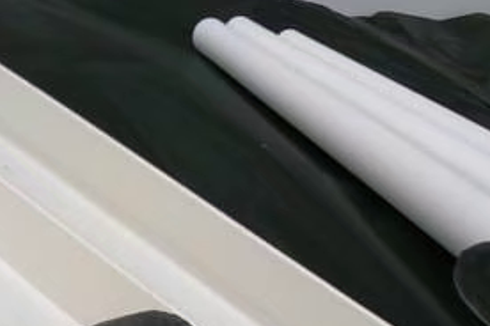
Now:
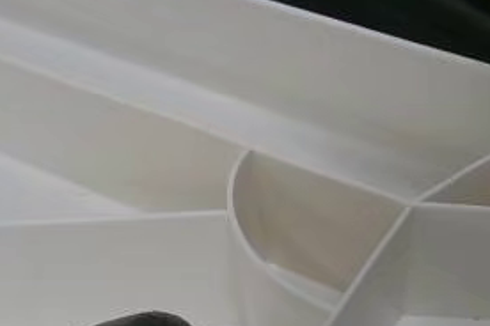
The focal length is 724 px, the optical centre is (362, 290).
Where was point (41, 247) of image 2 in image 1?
out of view
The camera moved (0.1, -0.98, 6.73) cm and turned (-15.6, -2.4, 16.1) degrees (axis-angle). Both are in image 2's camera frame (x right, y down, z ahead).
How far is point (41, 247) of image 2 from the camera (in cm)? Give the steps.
In image 1: out of view, so can't triangulate
Estimated depth ≈ 14.5 cm
